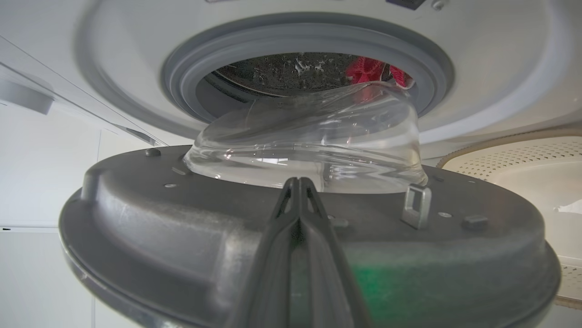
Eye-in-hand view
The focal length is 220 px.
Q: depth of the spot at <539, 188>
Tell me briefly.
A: It's about 308 mm away.
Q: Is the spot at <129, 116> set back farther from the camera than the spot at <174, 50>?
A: Yes.
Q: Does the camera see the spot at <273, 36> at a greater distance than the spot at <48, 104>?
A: No.
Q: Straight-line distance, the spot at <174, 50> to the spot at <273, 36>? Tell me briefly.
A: I get 76 mm.
